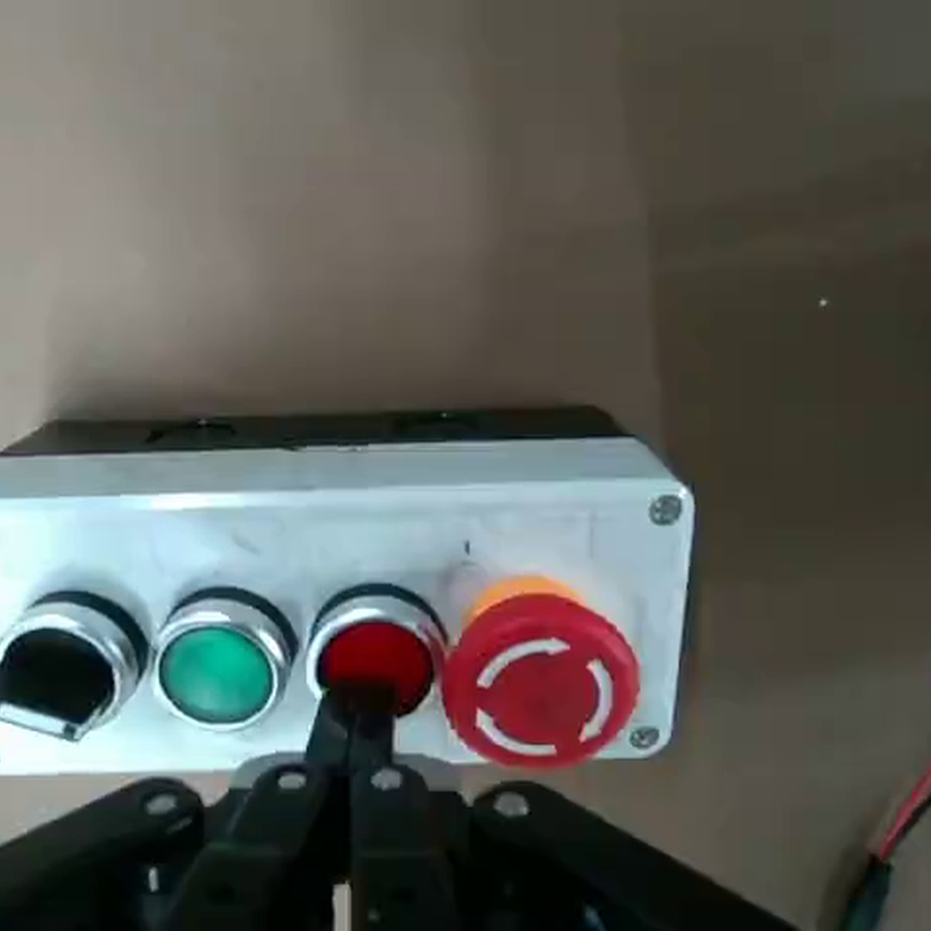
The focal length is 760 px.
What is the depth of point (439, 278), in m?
0.21
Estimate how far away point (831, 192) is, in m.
0.20
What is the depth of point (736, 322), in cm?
21.0
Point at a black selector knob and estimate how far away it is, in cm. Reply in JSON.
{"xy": [59, 672], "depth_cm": 15.4}
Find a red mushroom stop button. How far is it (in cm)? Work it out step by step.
Position in the image: (540, 675)
Endpoints: (441, 677), (639, 677)
Apparent span = 639 − 441 = 198 px
Actual span ≈ 3.9 cm
Distance from the camera = focal length × actual span ÷ apparent span = 760 × 3.9 ÷ 198 = 15.0 cm
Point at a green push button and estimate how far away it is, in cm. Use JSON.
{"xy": [225, 672], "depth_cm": 15.8}
